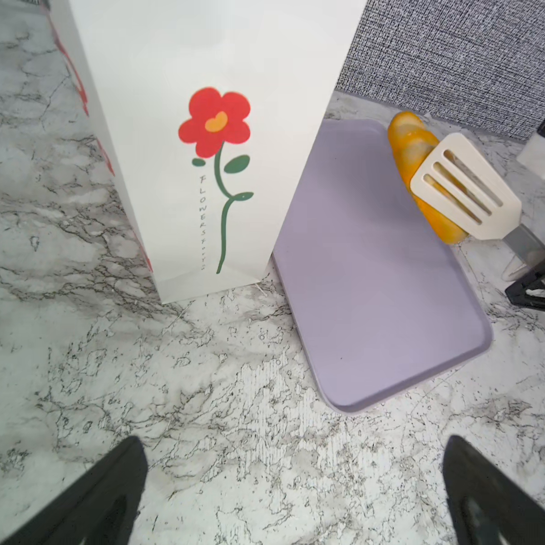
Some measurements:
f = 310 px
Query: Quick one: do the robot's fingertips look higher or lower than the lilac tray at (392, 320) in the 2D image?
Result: The robot's fingertips are lower in the 2D image.
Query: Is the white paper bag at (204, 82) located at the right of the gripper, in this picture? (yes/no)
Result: no
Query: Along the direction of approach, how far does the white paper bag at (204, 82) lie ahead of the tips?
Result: Measured along the approach axis, the fingertips are short of the white paper bag at (204, 82) by 9.9 centimetres.
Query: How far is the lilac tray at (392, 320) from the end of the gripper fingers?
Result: Straight-line range from the fingertips to the lilac tray at (392, 320): 31.9 centimetres.
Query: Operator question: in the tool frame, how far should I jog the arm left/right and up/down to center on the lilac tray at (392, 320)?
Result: To center the lilac tray at (392, 320) on the tool axis, the gripper moves 13.1 centimetres right and 13.0 centimetres down.
